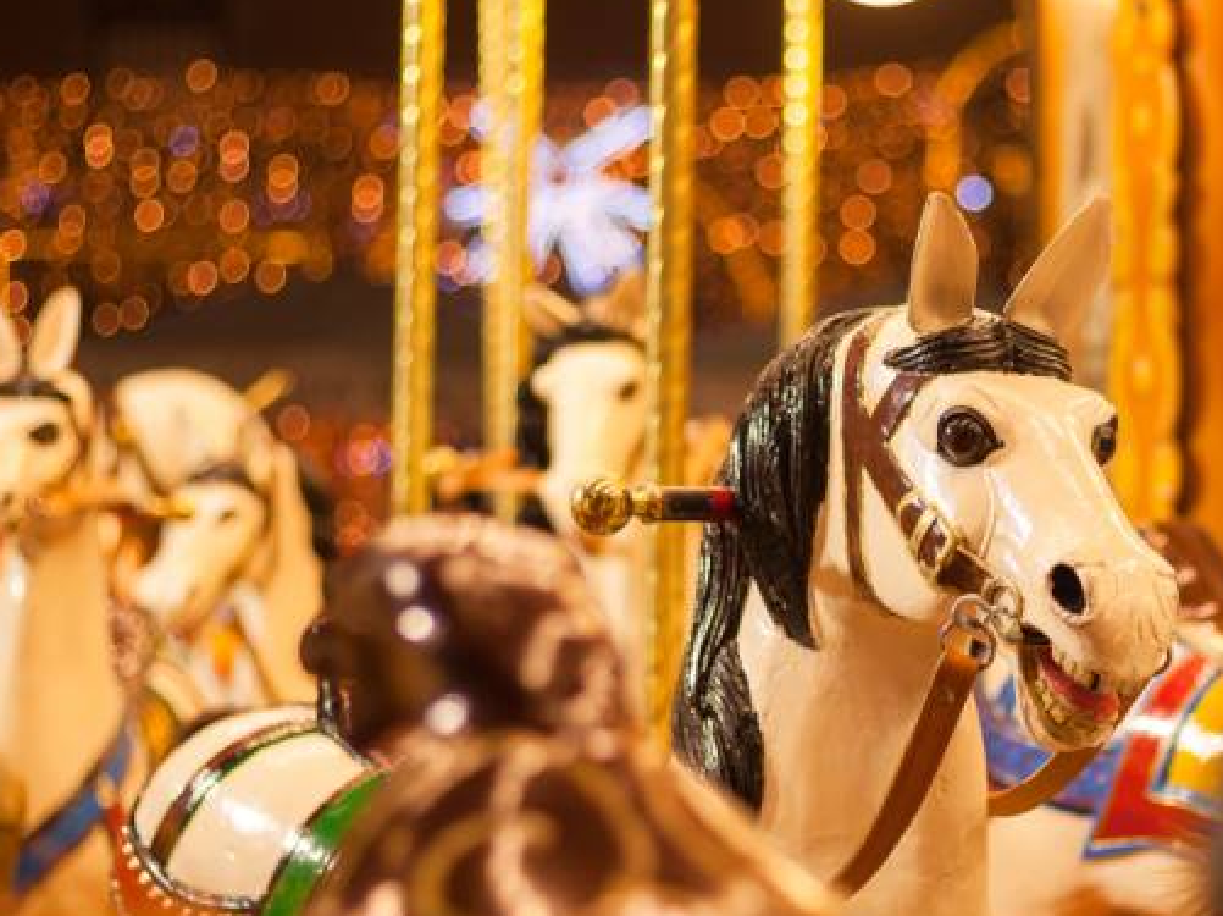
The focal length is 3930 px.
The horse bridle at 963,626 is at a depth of 283 cm.
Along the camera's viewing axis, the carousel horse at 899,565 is 282 cm out.
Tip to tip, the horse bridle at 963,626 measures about 36 cm.
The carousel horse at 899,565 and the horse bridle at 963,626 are 7 cm apart.
